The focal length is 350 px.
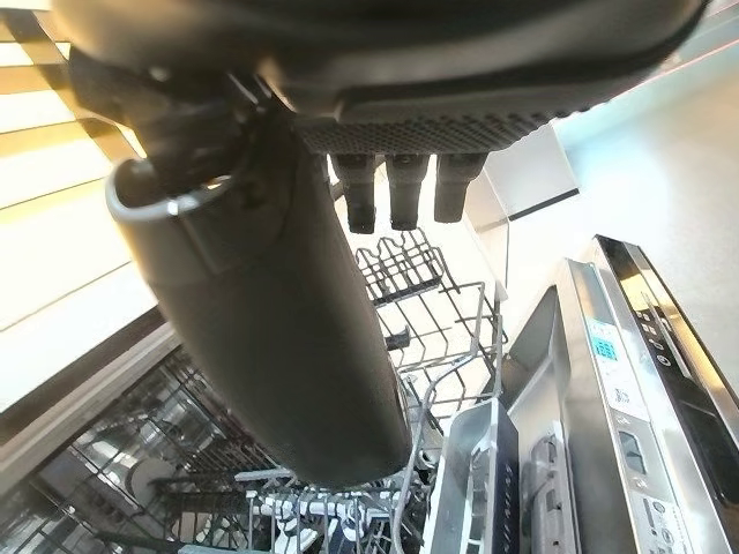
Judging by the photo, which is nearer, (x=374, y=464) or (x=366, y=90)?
(x=366, y=90)

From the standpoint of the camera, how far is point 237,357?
63 millimetres

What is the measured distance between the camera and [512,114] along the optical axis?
6.3 cm

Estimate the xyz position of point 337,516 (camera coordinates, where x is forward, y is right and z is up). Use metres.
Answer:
(0.325, -0.026, -0.210)

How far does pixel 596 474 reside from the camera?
0.698 ft

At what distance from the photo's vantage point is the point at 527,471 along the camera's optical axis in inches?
11.41

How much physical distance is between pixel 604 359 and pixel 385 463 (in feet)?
0.82

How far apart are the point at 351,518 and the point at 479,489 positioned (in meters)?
0.12

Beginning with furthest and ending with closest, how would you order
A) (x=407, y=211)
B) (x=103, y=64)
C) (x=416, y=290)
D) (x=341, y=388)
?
(x=416, y=290) → (x=407, y=211) → (x=341, y=388) → (x=103, y=64)

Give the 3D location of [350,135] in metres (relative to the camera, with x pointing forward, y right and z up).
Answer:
(0.076, -0.003, 0.033)

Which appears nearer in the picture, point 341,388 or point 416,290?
point 341,388

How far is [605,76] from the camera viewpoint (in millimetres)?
50

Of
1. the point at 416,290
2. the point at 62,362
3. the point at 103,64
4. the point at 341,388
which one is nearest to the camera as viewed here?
the point at 103,64

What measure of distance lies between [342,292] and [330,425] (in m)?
0.03

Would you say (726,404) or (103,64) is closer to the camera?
(103,64)

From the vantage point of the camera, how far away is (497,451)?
0.29 m

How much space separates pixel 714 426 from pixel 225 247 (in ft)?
0.92

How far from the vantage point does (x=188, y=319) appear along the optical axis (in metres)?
0.06

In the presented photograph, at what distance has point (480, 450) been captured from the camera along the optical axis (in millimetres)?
314

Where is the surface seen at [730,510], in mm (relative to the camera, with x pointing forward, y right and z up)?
(161, 173, -105)

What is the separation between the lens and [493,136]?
2.89 inches

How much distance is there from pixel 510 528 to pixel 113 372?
14.30 inches

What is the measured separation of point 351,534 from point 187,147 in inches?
13.87
